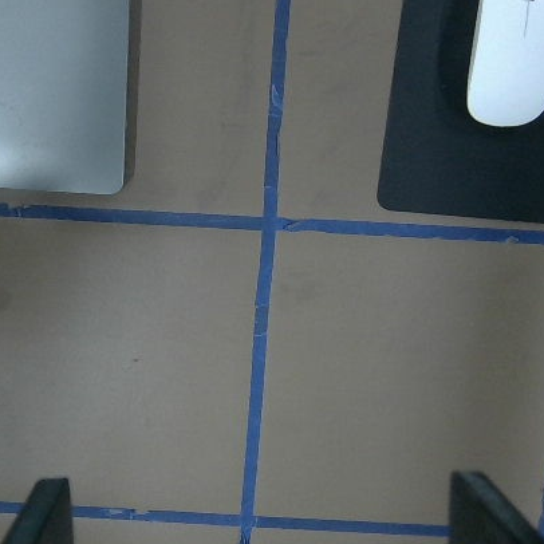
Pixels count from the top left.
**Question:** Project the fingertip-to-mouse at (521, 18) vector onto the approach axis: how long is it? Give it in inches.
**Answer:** 10.5 inches.

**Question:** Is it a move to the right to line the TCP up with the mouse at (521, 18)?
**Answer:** Yes.

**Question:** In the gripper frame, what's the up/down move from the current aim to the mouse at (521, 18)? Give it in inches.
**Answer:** 7.5 inches up.

